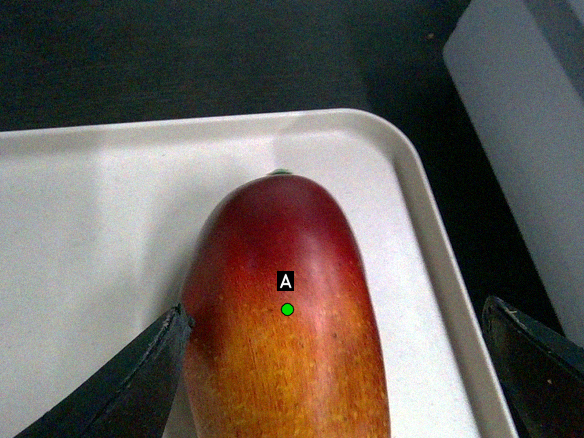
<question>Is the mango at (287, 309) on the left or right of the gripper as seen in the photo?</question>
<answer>left</answer>
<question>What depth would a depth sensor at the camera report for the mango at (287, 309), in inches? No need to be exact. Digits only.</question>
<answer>4</answer>
